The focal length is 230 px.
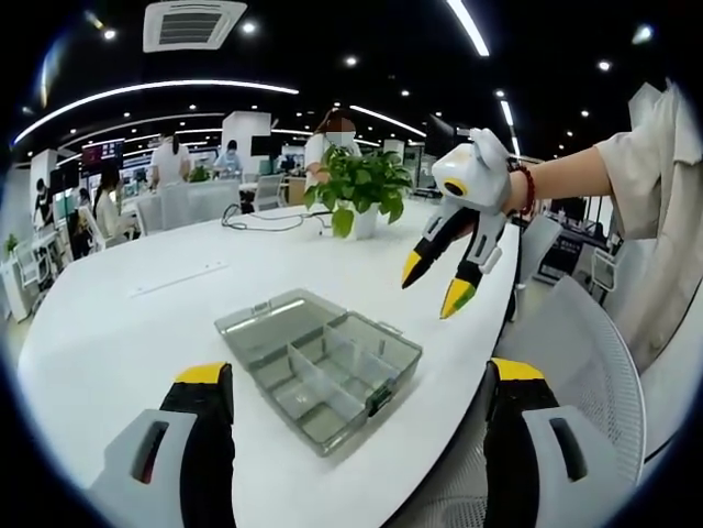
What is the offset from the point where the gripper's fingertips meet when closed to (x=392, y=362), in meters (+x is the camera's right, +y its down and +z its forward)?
(0.042, 0.071, 0.164)

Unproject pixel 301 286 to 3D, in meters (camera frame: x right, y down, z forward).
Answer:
(-0.114, 0.048, 0.465)

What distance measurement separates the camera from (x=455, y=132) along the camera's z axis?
6.054 feet

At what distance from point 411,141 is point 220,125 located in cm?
526.1

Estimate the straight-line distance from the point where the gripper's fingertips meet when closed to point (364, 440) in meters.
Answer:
0.134

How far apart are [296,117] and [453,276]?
6.366 metres

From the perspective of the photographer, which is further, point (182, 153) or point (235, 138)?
point (235, 138)

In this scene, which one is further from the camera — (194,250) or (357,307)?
(194,250)

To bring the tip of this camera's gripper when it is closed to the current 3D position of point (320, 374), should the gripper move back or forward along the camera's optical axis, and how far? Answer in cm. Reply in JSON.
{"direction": "forward", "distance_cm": 8.9}

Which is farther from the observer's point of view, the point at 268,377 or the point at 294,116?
the point at 294,116

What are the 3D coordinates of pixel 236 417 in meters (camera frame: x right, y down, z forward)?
(-0.129, 0.166, 0.183)

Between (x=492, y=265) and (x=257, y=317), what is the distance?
31.8cm

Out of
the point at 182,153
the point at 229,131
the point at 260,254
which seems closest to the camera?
the point at 260,254

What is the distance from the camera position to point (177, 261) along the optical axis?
52.6 cm

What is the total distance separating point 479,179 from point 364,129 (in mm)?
6187

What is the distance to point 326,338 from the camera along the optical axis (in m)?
0.282

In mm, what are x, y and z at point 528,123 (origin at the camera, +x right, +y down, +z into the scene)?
(3958, -3208, 3501)

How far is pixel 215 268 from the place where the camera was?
50.3 cm

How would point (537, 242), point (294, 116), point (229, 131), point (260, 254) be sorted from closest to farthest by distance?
1. point (260, 254)
2. point (537, 242)
3. point (229, 131)
4. point (294, 116)

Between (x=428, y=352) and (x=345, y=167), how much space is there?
0.609 meters

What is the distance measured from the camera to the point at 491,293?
0.480 m

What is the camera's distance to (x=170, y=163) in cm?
154.5

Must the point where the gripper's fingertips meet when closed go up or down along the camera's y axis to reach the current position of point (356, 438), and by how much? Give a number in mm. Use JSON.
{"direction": "down", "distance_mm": 117}

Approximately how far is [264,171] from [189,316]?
13.429ft

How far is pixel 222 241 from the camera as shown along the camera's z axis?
694 millimetres

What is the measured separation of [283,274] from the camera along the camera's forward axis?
50.7cm

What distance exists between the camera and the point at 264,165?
12.212 feet
